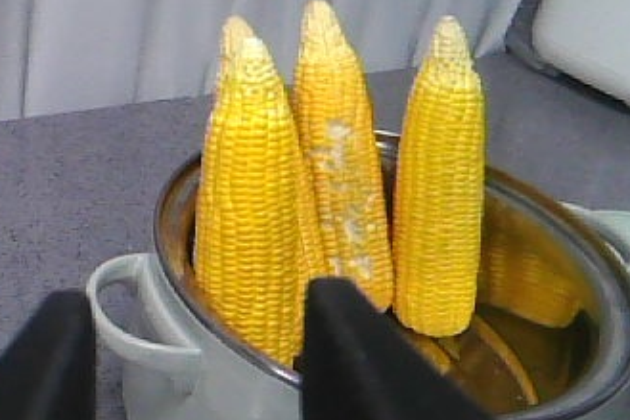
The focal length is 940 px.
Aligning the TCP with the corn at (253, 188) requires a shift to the right.
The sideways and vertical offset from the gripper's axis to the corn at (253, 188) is 32 mm right and 117 mm down.
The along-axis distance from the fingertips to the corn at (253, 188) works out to 280 mm.
